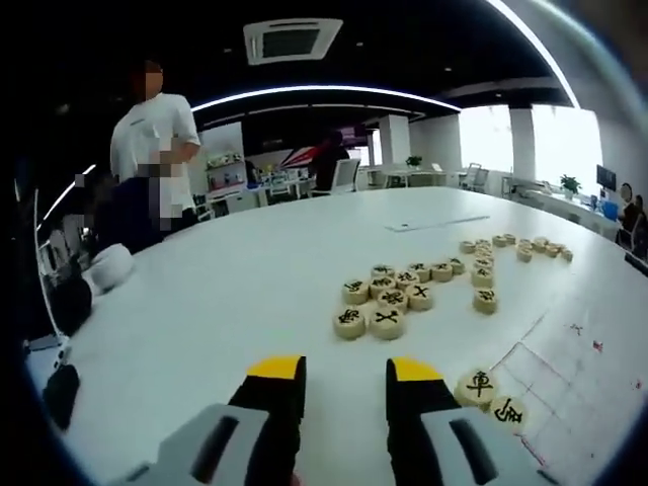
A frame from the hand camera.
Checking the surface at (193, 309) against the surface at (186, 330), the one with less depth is the surface at (186, 330).
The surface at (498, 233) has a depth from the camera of 33.3 cm.
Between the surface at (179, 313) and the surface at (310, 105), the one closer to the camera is the surface at (179, 313).
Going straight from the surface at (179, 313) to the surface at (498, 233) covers 53.3 cm.
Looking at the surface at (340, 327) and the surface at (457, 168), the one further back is the surface at (457, 168).
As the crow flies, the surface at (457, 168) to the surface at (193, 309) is 610.3 cm.
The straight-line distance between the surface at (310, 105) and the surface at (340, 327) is 559.6 cm.
